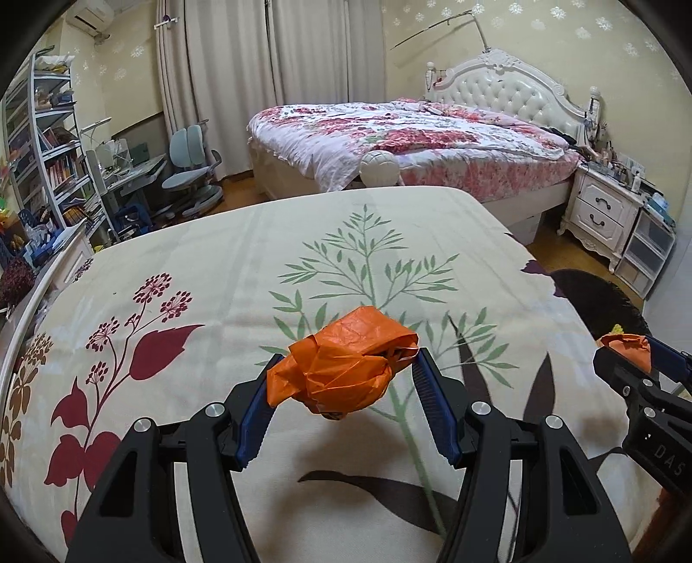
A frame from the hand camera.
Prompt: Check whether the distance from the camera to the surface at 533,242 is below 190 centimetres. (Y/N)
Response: Y.

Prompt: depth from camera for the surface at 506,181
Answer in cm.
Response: 84

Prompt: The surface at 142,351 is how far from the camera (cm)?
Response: 18

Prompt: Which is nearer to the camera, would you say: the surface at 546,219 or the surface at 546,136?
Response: surface at 546,136

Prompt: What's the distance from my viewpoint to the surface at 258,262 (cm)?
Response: 26

